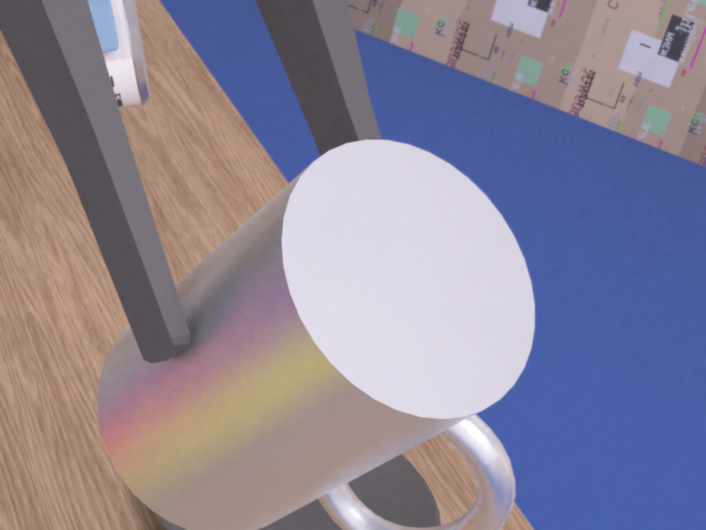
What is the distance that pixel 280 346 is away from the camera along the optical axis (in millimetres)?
352

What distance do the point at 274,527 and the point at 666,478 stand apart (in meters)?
1.67

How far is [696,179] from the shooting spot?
139.59 inches

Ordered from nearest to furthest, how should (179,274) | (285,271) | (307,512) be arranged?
(285,271)
(307,512)
(179,274)

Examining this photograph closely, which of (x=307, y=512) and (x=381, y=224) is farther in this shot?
(x=307, y=512)

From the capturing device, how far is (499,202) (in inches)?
124.45

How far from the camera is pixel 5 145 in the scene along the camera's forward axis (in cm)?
118.3

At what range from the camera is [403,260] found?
1.202 ft

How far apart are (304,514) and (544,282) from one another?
206.8 cm

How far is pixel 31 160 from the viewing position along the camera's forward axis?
3.844 feet

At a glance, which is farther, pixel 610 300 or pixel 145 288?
pixel 610 300

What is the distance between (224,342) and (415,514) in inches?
20.84

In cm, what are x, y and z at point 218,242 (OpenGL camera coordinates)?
(-10.3, 1.7, -113.4)

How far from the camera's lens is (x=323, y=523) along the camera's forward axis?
34.40 inches

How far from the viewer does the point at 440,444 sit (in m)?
0.98

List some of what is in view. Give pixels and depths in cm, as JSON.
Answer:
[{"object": "mug", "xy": [330, 350], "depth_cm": 34.4}]

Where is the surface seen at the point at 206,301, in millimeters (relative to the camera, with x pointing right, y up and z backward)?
(-37, -9, -380)

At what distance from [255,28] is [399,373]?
3.38 meters
